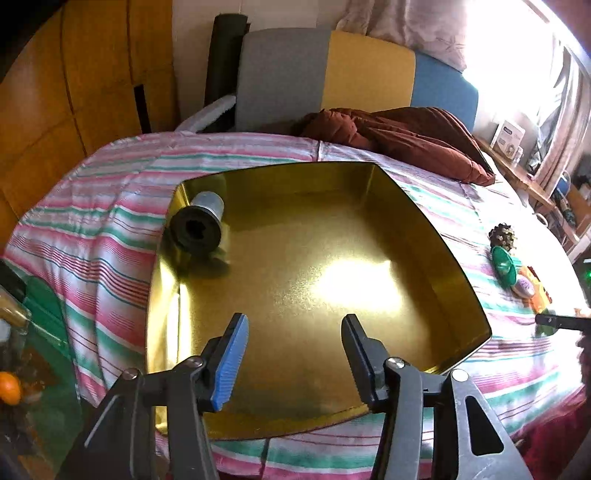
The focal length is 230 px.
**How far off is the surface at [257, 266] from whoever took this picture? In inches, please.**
9.4 inches

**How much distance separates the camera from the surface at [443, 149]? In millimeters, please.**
396 millimeters

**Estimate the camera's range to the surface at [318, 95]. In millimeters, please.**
768 millimeters

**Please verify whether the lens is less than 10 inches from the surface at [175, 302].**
Yes

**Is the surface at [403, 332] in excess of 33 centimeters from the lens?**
No

